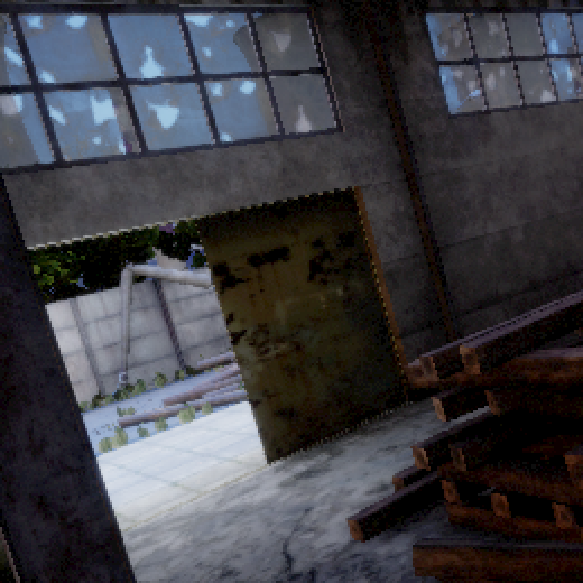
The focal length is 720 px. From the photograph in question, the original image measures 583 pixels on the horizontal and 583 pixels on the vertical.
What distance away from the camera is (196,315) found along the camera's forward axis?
28.6m

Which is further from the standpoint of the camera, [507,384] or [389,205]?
[389,205]

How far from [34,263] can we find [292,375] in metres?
21.6

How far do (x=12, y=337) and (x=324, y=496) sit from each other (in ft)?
24.4

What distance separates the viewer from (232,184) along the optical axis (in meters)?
11.3

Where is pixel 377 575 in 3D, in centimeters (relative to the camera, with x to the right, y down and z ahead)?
(81, 256, 634)

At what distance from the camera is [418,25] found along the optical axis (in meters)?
13.3

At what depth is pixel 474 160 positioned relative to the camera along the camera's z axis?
44.6 ft

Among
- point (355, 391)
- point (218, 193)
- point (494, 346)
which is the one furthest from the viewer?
point (355, 391)

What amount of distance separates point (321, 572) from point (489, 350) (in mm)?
2740

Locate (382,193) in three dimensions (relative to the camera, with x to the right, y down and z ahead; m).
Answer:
(1.67, -1.69, 12.51)

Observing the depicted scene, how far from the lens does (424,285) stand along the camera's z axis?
12.8m

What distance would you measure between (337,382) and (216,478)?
7.99 ft

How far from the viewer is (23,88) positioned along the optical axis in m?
10.2

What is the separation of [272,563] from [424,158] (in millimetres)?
8120

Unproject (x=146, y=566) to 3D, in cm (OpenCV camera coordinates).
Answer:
(-154, 313, 857)

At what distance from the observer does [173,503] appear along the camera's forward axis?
1121 centimetres

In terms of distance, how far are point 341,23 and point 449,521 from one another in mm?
8835

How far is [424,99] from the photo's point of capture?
43.2 feet

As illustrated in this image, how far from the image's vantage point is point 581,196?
49.3 feet

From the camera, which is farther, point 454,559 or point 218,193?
point 218,193

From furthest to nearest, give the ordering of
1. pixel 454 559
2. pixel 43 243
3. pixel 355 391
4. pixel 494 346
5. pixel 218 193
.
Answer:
pixel 355 391 > pixel 218 193 > pixel 43 243 > pixel 494 346 > pixel 454 559

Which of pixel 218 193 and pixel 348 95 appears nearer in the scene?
pixel 218 193
